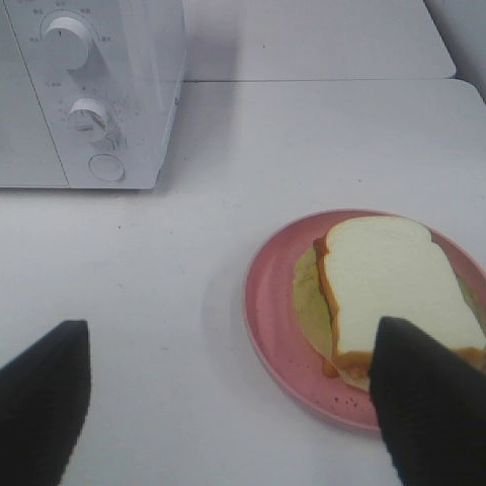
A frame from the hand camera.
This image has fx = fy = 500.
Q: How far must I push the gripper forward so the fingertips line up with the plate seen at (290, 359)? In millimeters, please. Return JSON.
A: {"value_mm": 241}
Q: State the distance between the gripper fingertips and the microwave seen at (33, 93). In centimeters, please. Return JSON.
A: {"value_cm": 41.6}
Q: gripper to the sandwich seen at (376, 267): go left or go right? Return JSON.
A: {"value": "right"}
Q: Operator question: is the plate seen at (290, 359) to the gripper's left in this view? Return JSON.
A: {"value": false}
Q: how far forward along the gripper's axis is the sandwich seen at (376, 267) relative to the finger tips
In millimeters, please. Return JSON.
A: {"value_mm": 269}
